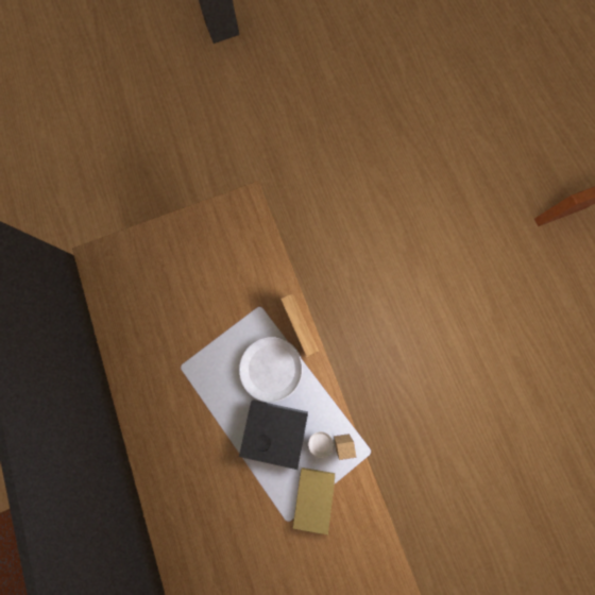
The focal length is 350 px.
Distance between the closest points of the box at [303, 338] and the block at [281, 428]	17.0 centimetres
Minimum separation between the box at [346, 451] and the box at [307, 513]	6.7 centimetres
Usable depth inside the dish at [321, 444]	2.0 centimetres
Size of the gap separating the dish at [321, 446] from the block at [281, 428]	1.9 centimetres
